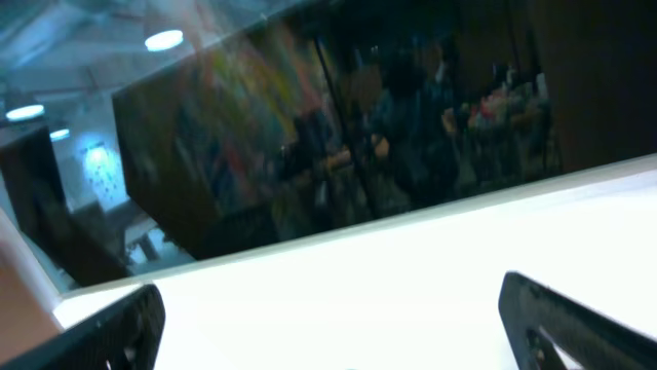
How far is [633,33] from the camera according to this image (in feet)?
1.861

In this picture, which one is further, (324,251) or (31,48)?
(31,48)

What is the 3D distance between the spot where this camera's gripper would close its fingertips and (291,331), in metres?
0.729

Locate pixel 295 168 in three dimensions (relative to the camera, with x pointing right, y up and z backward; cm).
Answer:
(-7.0, 3.6, -76.5)

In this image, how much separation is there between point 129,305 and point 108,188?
0.935 m

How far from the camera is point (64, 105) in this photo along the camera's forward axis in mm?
827

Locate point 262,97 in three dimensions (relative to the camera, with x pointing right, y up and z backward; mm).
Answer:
(-141, 192, -740)

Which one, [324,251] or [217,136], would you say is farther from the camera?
[217,136]

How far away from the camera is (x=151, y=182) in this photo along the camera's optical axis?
2.741 ft

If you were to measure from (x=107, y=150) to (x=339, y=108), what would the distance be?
599 millimetres

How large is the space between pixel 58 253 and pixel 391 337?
37.11 inches

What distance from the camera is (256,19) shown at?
0.698 meters

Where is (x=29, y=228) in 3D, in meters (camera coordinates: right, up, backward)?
(-0.844, -0.128, -0.939)

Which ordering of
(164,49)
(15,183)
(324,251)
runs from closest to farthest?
(324,251) → (164,49) → (15,183)

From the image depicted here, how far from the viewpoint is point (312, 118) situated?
2.395 feet

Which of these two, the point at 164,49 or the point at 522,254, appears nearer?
the point at 522,254

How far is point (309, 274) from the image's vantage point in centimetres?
71.1

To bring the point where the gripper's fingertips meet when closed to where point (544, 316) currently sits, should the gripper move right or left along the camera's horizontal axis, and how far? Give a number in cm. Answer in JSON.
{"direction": "right", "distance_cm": 5.0}

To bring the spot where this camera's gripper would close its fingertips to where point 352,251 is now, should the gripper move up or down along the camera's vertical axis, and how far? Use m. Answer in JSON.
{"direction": "down", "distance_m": 0.103}

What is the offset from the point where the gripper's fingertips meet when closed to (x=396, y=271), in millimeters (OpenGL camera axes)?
(142, -141, -567)

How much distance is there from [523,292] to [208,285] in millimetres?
799

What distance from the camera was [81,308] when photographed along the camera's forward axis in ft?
2.959

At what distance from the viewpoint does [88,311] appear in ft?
2.913

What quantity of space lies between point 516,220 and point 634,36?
1.218 ft

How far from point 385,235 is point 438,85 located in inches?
12.46

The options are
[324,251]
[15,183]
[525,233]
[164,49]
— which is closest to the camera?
[525,233]

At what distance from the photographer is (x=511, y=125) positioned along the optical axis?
2.127 ft
